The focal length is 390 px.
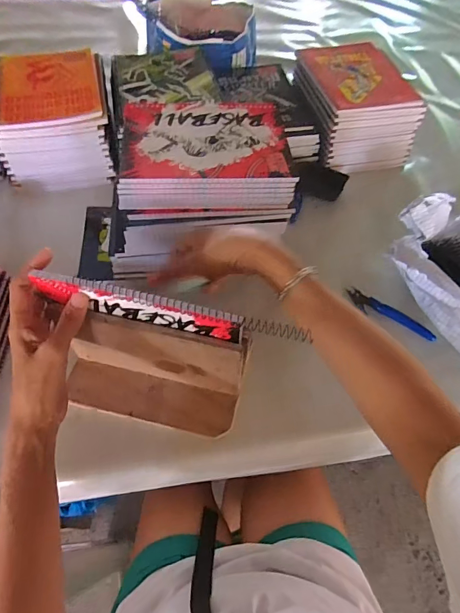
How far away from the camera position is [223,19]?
77.8 centimetres

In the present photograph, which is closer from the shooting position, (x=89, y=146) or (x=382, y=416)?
(x=382, y=416)

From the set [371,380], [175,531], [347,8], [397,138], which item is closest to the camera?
[371,380]

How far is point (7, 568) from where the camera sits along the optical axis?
296 millimetres

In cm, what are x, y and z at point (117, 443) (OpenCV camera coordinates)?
(-12.2, 14.9, 42.4)

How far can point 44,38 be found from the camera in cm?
84.7

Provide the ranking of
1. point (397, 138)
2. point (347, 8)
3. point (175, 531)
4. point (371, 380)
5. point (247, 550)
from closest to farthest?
1. point (371, 380)
2. point (247, 550)
3. point (175, 531)
4. point (397, 138)
5. point (347, 8)

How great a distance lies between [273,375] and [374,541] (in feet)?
3.04

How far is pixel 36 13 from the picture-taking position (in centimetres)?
92.9

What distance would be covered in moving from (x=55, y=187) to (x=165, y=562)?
56.5 centimetres

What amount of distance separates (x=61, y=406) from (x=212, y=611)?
25.2cm

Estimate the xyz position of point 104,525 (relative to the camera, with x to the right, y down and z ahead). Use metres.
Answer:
(-0.337, 0.586, 1.041)

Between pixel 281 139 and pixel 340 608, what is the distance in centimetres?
55.1

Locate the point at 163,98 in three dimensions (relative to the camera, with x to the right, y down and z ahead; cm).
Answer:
(-9.9, -31.2, 58.4)

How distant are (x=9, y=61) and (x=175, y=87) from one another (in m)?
0.26

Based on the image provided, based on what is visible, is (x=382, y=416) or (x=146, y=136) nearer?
(x=382, y=416)

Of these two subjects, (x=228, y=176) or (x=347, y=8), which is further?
(x=347, y=8)

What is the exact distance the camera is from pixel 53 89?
57.1 cm

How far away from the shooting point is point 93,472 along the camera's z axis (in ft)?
1.37

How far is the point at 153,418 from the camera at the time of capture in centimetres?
42.8

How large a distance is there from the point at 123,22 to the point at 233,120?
66.5 cm

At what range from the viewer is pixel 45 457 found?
333 millimetres

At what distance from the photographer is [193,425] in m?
0.43
